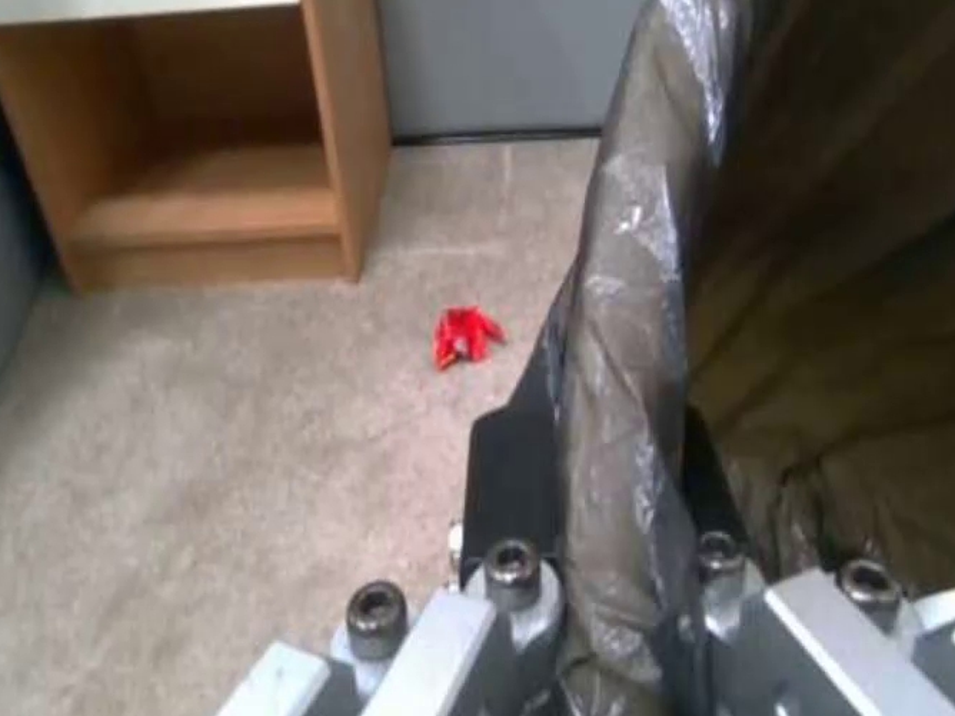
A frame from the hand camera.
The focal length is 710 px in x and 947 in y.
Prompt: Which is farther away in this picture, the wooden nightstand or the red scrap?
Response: The wooden nightstand.

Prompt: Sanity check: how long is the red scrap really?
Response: 0.085 m.

